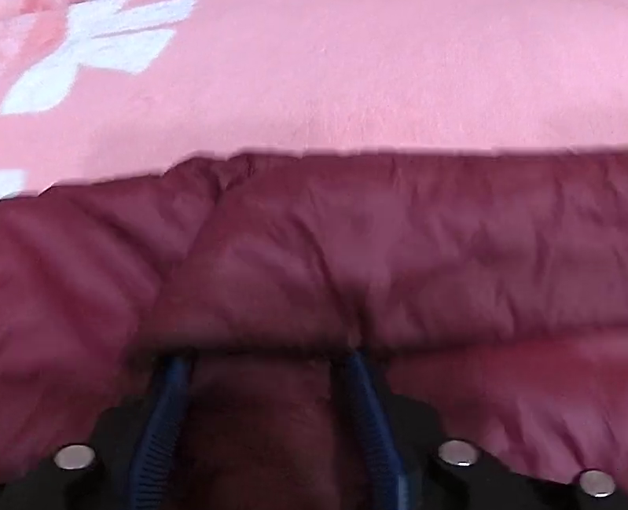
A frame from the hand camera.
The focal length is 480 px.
how much deeper in the frame is point column 582, row 122 than point column 446, row 468 About 8.4 centimetres
how much deeper in the frame is point column 353, row 30 than point column 264, row 291 About 8.7 centimetres
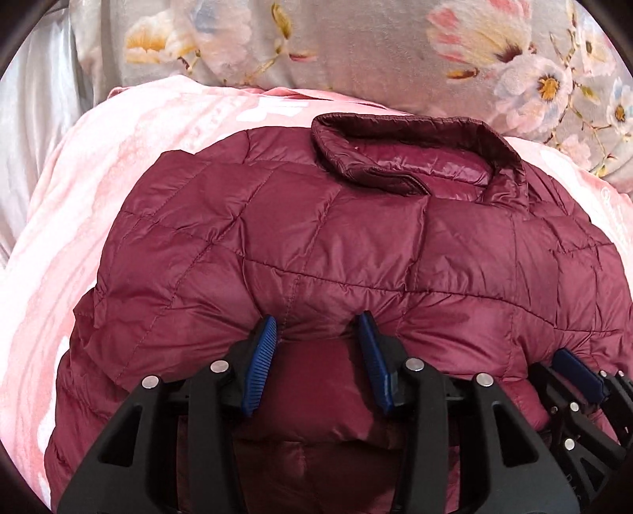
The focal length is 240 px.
how much deeper in the frame is point column 376, row 210 than point column 395, row 318 About 3.4 centimetres
